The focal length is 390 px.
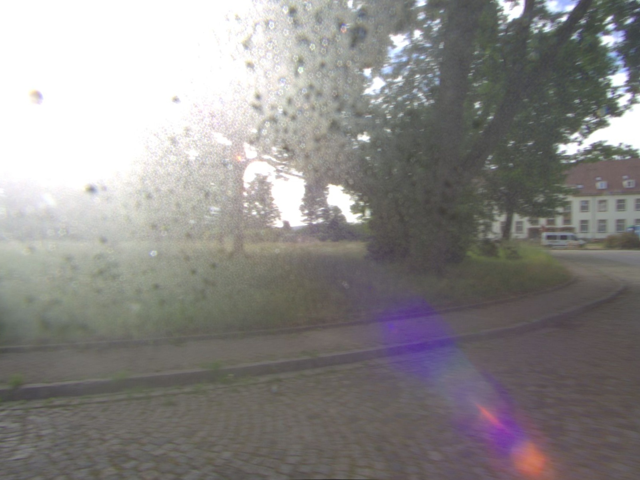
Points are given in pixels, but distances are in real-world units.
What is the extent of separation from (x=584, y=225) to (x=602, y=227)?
9.72ft

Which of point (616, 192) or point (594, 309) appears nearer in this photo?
point (594, 309)

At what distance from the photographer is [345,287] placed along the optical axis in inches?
371

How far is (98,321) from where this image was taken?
5.77 m

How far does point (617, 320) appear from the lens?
7463 mm

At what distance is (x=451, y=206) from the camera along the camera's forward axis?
11.9 m

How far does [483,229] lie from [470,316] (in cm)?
849

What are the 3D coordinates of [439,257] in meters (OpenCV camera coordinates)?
(3.69, 0.51, 12.04)

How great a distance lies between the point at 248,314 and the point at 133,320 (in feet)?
5.83

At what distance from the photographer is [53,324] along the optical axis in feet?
19.6

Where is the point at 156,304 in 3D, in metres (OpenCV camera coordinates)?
(-2.73, 1.04, 6.67)

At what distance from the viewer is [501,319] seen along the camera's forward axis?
7.27m

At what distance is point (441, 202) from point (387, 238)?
7.89 metres

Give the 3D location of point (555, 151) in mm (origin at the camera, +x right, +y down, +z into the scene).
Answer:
(9297, -3357, 15253)

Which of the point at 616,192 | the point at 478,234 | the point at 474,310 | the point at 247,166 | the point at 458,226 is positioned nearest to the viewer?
the point at 474,310

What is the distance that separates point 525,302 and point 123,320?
829 centimetres

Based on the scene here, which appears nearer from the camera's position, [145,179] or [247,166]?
[247,166]

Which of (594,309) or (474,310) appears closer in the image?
(474,310)

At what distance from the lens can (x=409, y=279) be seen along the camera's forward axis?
9.75 meters

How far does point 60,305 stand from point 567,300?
10507mm

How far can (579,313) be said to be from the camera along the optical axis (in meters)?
8.09

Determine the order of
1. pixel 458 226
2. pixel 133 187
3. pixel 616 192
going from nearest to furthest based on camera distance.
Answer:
pixel 458 226 < pixel 133 187 < pixel 616 192

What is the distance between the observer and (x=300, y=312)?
24.0 feet
